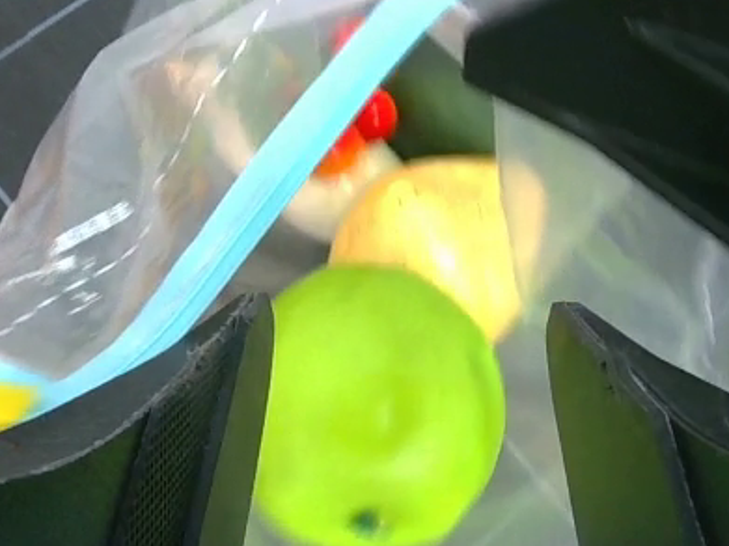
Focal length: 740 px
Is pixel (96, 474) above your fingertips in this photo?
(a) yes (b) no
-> b
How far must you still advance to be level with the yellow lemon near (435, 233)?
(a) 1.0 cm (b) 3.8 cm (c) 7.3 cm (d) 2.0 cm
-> c
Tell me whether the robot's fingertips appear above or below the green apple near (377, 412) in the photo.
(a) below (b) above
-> b
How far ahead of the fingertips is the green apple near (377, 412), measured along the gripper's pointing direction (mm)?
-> 7 mm
